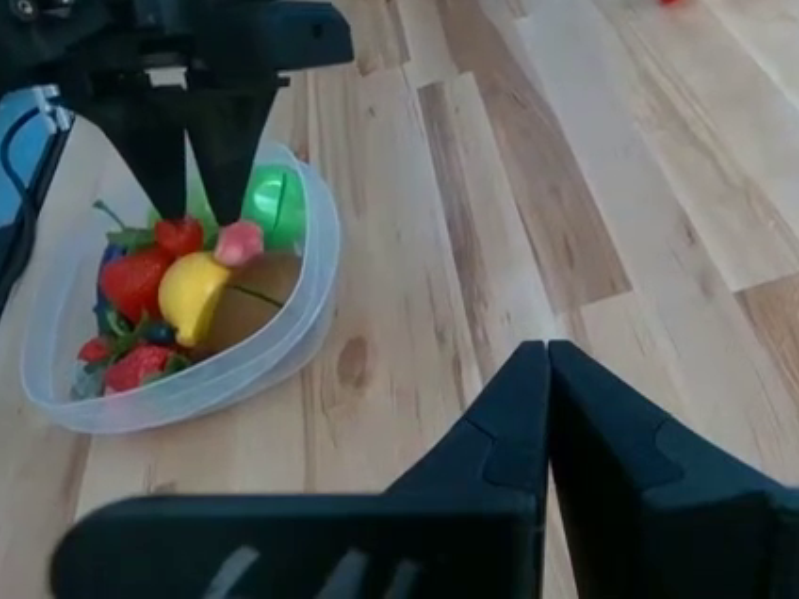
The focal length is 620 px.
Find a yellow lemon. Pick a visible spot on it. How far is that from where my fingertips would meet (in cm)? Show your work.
Where the fingertips would meet: at (553, 368), depth ≈ 10.9 cm
Yellow lemon: at (195, 277), depth ≈ 32.4 cm
Forward = object depth - fingertip depth = 32.4 - 10.9 = 21.5 cm
Right of the fingertips ≈ -16.9 cm
Down from the fingertips ≈ -1.1 cm
Distance = sqrt(forward^2 + right^2 + down^2) = sqrt(21.5^2 + (-16.9)^2 + (-1.1)^2) = 27.4 cm
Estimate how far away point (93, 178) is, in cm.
49.2
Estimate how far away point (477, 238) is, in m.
0.365
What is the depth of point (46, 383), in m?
0.305
